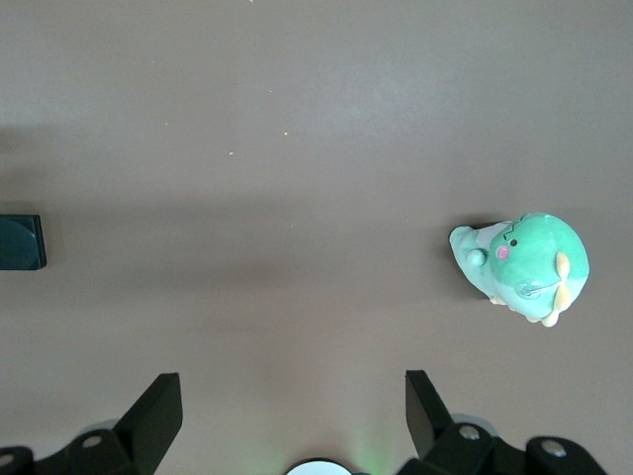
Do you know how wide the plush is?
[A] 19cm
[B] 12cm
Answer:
A
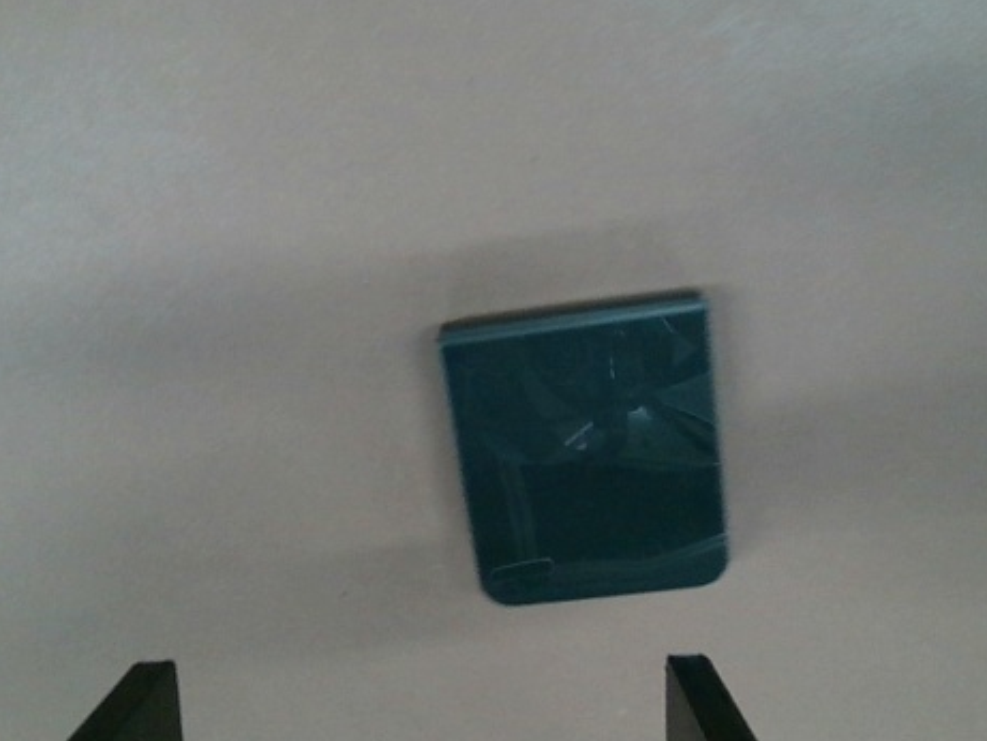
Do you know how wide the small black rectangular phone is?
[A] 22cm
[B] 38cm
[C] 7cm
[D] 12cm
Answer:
C
